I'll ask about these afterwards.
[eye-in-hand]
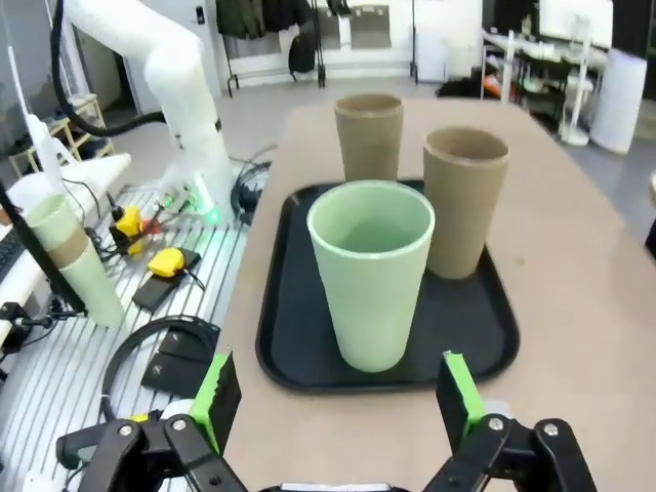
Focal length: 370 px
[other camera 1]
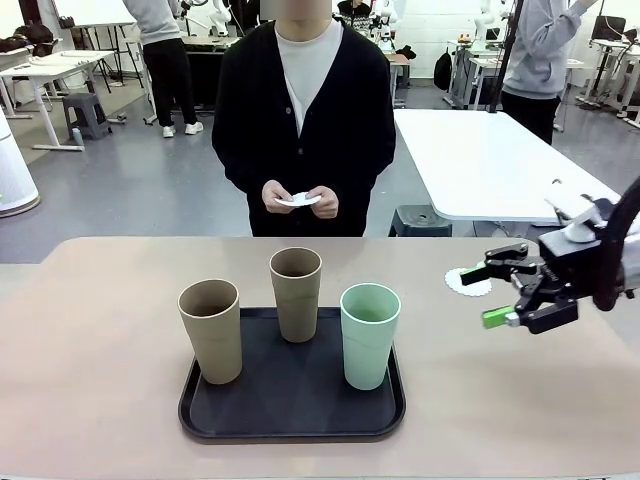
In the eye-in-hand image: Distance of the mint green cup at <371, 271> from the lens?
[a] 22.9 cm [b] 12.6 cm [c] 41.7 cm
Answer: a
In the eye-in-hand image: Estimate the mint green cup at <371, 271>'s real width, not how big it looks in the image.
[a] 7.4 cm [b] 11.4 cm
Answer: a
